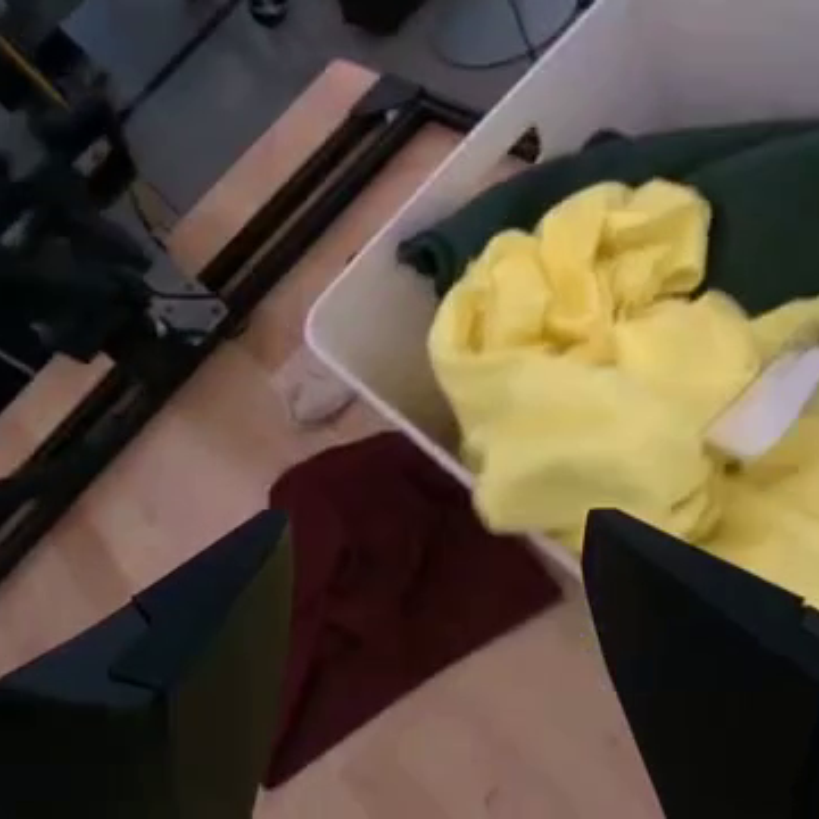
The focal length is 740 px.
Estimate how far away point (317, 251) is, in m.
0.726
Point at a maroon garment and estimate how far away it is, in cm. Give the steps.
Location: (415, 588)
Edge pixels: (277, 484), (413, 688)
Size in pixels = √((413 - 277)² + (688 - 484)²) = 245 px
Physical size ≈ 18.6 cm
Depth = focal length · physical size / size in pixels = 740 · 18.6 / 245 = 56.2 cm
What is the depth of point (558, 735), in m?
0.453
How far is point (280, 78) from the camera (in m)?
2.148
